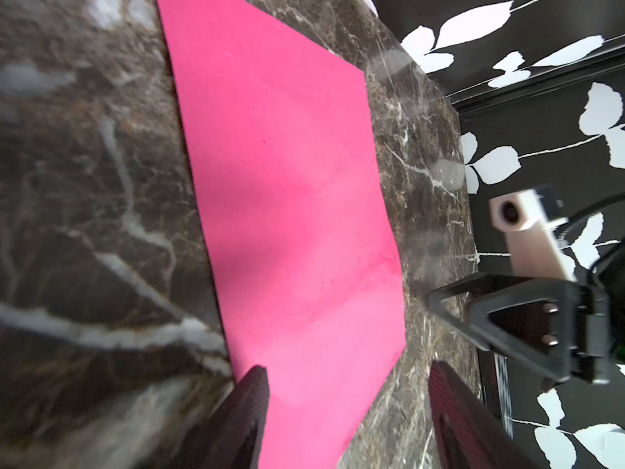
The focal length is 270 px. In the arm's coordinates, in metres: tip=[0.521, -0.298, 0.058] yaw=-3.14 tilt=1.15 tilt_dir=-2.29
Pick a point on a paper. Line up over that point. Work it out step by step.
Paper: pixel (300, 240)
Spot straight below the gripper: (276, 362)
Offset right in the picture ~ 0.009 m
Offset up in the picture ~ 0.050 m
Picture right, in the arm's axes = (cos(yaw), sin(yaw)) = (cos(-3.14), sin(-3.14)) = (-1.000, -0.002)
Picture up, in the arm's axes = (-sin(yaw), cos(yaw)) = (0.002, -1.000)
Move = offset right * picture right + offset up * picture up = 0.009 * (-1.000, -0.002) + 0.050 * (0.002, -1.000) = (-0.009, -0.050) m
Goal = tip + move = (0.521, -0.298) + (-0.009, -0.050) = (0.512, -0.348) m
Distance to move = sqrt((-0.009)**2 + (-0.050)**2) = 0.051 m
Already lined up (within 0.02 m)? 0.051 >= 0.02, so no
